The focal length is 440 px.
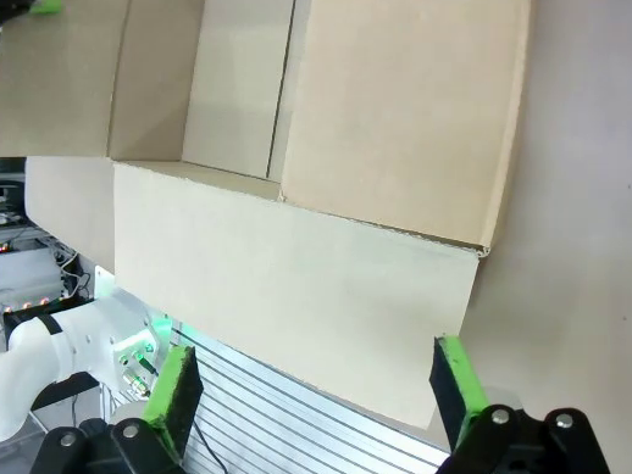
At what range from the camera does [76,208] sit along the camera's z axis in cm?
60.5

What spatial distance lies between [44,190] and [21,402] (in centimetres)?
36.3

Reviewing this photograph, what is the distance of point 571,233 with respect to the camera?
0.984 feet

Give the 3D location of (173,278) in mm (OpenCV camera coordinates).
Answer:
(-127, 38, 380)

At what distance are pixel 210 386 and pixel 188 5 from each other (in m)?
0.577

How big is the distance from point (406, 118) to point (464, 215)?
61mm

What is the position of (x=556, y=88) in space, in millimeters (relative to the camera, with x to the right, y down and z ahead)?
(185, -112, 290)

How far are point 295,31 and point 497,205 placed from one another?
0.868 ft

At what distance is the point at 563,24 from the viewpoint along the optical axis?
27.8cm

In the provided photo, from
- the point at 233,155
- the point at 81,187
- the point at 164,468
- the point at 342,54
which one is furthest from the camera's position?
the point at 81,187

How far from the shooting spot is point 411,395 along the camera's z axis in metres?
0.282

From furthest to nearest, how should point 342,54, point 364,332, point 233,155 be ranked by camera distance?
point 233,155 → point 364,332 → point 342,54

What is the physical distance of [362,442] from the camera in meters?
0.567

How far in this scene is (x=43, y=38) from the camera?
0.999ft

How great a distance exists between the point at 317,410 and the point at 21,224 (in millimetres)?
1973

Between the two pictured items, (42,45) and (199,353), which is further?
(199,353)

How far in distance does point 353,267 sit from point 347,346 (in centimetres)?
5.8

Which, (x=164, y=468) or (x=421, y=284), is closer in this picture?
(x=164, y=468)

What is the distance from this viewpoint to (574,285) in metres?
0.303

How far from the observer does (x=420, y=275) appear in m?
0.266

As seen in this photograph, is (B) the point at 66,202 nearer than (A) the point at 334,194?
No

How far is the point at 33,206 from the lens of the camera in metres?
0.682

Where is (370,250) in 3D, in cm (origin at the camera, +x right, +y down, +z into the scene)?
(3.5, 0.9, 27.9)
